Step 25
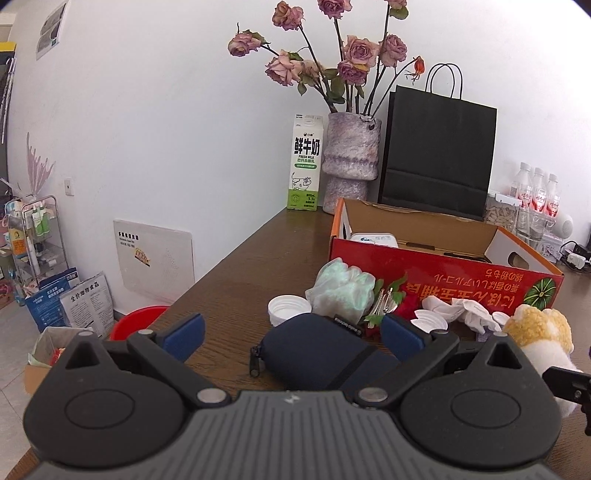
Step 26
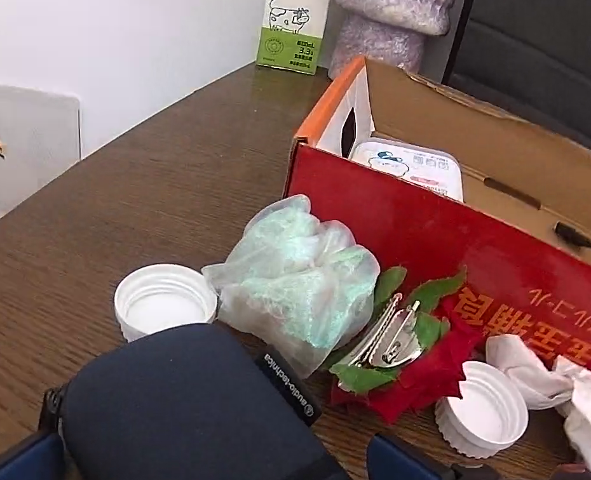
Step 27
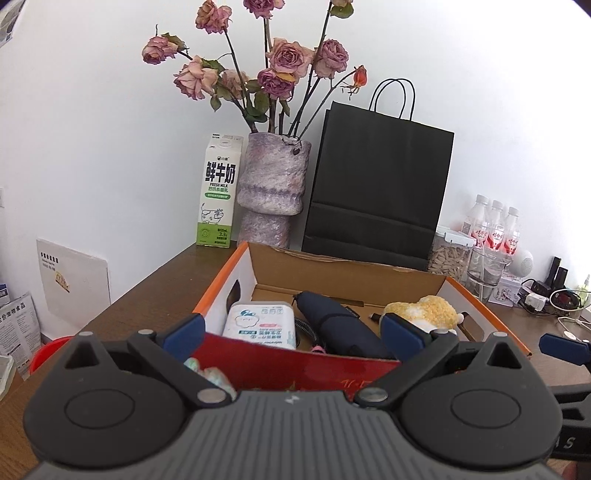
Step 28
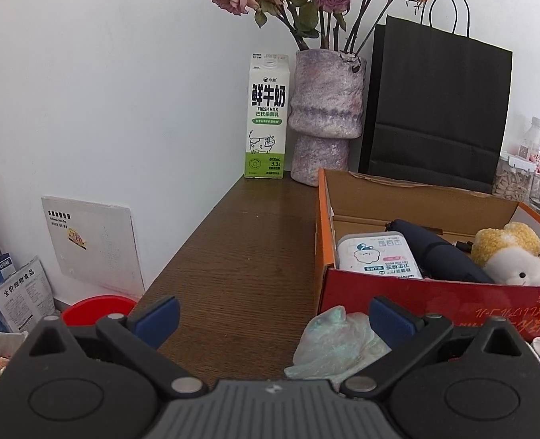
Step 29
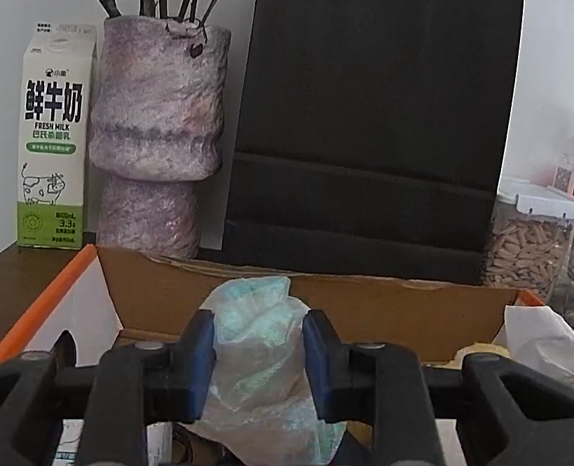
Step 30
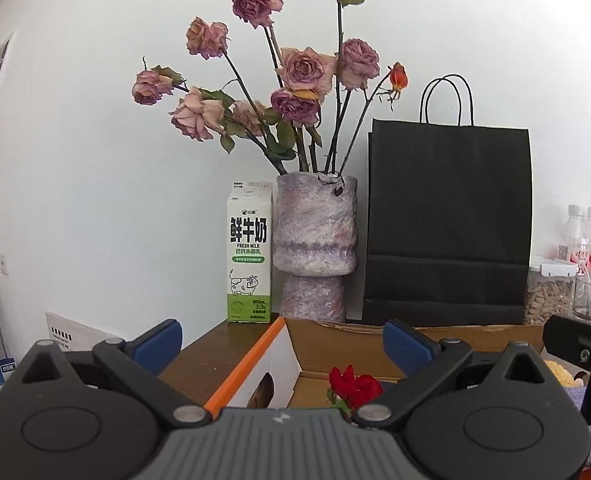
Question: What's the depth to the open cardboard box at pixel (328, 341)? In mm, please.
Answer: 323 mm

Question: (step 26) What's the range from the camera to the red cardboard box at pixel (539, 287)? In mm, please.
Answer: 188 mm

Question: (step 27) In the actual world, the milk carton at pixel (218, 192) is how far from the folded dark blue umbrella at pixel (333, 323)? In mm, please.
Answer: 367 mm

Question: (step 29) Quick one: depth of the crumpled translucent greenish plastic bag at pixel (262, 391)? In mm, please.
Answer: 135 mm

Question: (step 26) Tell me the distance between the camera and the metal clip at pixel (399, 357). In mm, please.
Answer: 162 mm

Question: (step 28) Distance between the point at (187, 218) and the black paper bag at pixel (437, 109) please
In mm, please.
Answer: 613 mm

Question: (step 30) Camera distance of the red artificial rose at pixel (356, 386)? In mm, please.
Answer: 191 mm

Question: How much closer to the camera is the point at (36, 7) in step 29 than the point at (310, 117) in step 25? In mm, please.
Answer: 81 mm

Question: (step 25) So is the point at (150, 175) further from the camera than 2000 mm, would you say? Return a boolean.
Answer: false

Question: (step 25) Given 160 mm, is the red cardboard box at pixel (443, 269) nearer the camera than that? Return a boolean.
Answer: false

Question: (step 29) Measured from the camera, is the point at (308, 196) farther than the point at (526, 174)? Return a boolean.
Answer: false

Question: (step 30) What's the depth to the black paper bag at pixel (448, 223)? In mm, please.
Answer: 408 mm

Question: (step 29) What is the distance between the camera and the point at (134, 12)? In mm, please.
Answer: 447 mm

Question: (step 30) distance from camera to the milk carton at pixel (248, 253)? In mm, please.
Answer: 497 mm

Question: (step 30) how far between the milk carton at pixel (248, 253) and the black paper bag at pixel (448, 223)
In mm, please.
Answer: 306 mm

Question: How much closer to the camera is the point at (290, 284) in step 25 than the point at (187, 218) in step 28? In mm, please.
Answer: 407 mm

